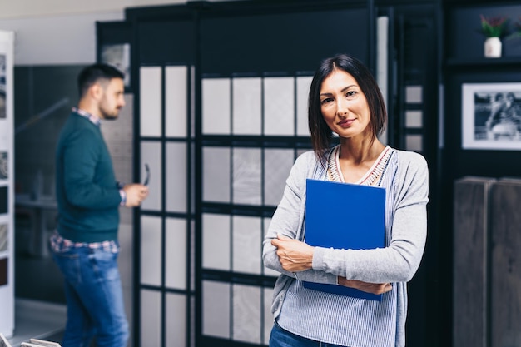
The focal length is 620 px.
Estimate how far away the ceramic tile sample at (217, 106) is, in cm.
318.4
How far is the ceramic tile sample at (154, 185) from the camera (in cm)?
348.6
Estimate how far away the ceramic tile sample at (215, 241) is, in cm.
324.0
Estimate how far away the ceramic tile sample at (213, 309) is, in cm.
327.1
